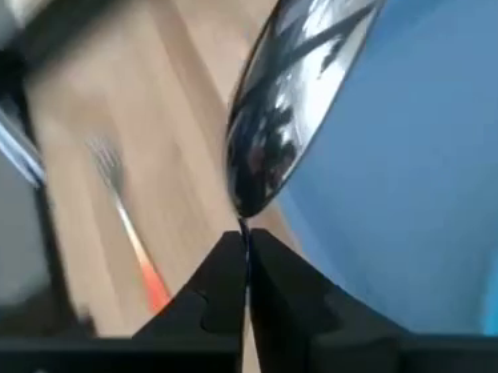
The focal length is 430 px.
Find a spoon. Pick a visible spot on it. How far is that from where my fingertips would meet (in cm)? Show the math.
Where the fingertips would meet: at (239, 247), depth ≈ 10.9 cm
Spoon: at (294, 79), depth ≈ 8.7 cm
Ahead = object depth - fingertip depth = 8.7 - 10.9 = -2.2 cm
Right of the fingertips ≈ 0.9 cm
Down from the fingertips ≈ -3.8 cm
Total distance = √(ahead² + right² + down²) = √((-2.2)² + 0.9² + (-3.8)²) = 4.5 cm
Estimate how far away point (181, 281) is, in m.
0.310
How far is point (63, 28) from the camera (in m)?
0.449
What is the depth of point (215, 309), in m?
0.065
